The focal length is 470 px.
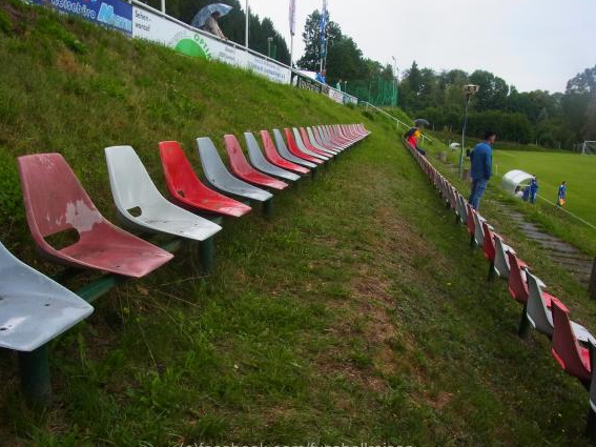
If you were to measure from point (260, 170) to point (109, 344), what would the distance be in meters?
3.05

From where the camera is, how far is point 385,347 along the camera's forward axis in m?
2.73

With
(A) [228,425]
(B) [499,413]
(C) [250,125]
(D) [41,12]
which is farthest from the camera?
(C) [250,125]

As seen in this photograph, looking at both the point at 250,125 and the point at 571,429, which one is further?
the point at 250,125

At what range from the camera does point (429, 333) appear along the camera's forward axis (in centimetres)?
317

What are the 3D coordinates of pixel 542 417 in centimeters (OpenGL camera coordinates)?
(148, -117, -283)

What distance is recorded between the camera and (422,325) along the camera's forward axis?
3.26 metres

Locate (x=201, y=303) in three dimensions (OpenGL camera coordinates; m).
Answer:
(-0.56, -0.46, -2.72)

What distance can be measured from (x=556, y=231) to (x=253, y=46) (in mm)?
62850

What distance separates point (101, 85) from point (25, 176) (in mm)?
3091

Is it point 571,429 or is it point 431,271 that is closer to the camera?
point 571,429

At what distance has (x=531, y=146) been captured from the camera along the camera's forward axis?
79.9 m

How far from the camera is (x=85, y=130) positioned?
12.6 ft

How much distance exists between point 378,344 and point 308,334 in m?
0.43

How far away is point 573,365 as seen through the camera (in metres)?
2.76

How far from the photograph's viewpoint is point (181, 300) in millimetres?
2682

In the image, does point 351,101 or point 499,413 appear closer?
point 499,413

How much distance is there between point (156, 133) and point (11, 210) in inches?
88.9

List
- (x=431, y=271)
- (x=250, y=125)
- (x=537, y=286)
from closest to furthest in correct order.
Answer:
(x=537, y=286) < (x=431, y=271) < (x=250, y=125)

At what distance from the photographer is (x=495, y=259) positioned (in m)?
4.60

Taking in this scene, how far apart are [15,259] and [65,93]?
2.98 m

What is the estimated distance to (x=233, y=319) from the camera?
8.58 ft

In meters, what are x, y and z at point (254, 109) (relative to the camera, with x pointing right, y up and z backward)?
(-0.77, 2.02, -8.36)
